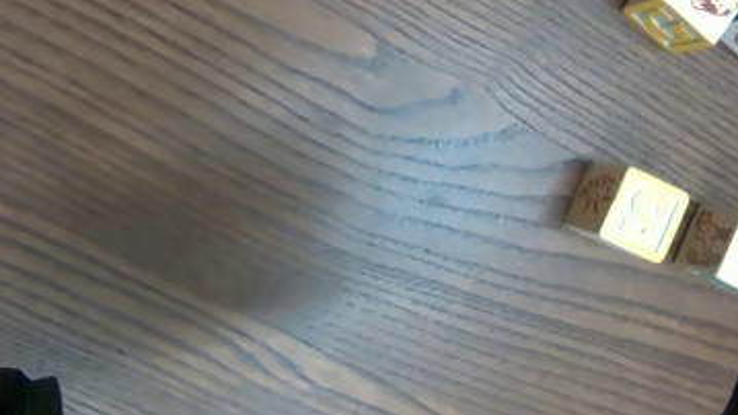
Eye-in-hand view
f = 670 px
What's the camera's distance to the yellow cube at [640, 210]? Roughly is fine. Don't use digits.
twenty-six centimetres
Of the two, pixel [463, 335] and pixel [87, 114], which one is farther back?
pixel [463, 335]
What depth does the camera see pixel [430, 280] at? Roughly is fine. Don't use digits.
twenty-eight centimetres
Pixel [93, 99] is it farther from camera than pixel [619, 356]? (yes/no)
no
Measure the straight-line distance from the yellow cube at [640, 210] to pixel [257, 387]. Roughly is fine. Don't use digits.
seventeen centimetres
From where this photo was taken, how far away is pixel [282, 126]? Roughly is fine. Don't use digits.
twenty-six centimetres
Estimate how far pixel [619, 356] lies from pixel [93, 99] in the physical scene. Roughly is fine. Don't use digits.
twenty-five centimetres
Estimate the distance that separates pixel [282, 126] and pixel [430, 280]. Roughly is fine. Don't use digits.
nine centimetres
